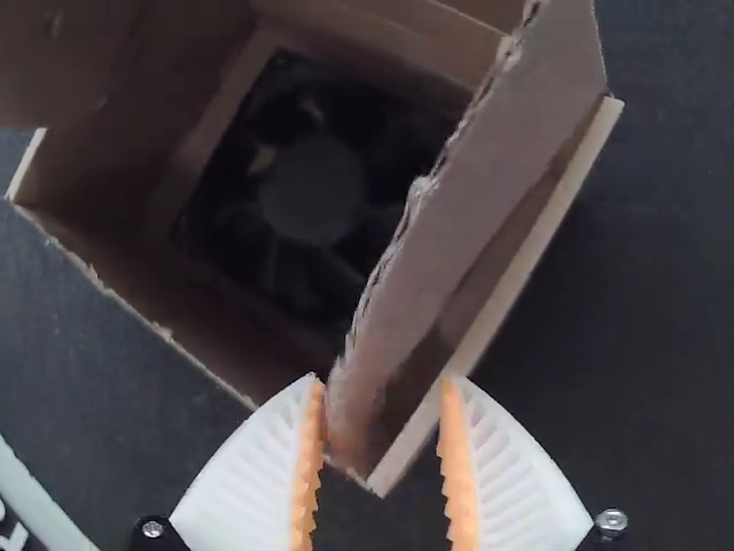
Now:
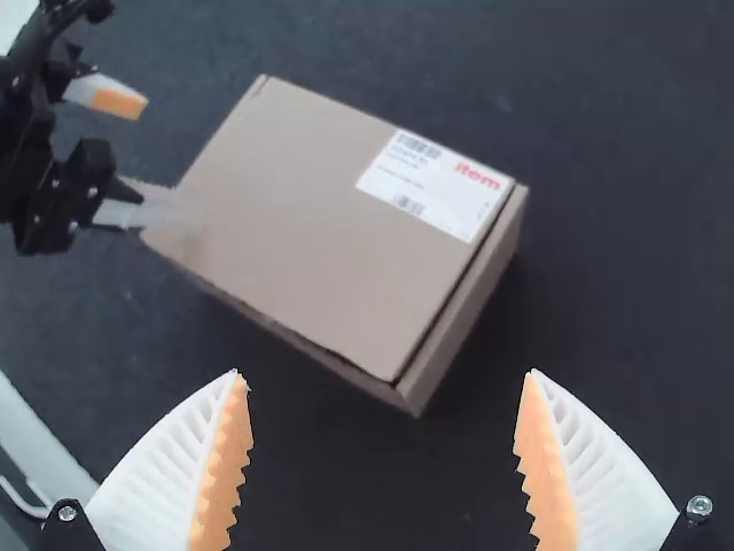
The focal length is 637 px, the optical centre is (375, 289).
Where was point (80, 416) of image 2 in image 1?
[7, 397]
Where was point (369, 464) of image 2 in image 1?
[357, 495]
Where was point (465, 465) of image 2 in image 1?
hidden
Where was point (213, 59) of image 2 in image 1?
out of view
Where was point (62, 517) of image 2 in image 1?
on the gripper
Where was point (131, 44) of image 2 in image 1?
out of view
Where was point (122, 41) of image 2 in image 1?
out of view
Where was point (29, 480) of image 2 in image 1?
out of view
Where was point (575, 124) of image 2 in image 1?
out of view
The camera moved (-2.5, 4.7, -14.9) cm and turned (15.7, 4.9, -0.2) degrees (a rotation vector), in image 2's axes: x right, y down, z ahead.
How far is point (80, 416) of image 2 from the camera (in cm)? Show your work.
In image 1: (7, 397)
Lens distortion: too large to triangulate
Estimated depth ≈ 40.4 cm
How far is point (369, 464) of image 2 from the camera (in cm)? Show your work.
In image 1: (357, 495)
Lens distortion: too large to triangulate
Estimated depth ≈ 36.8 cm
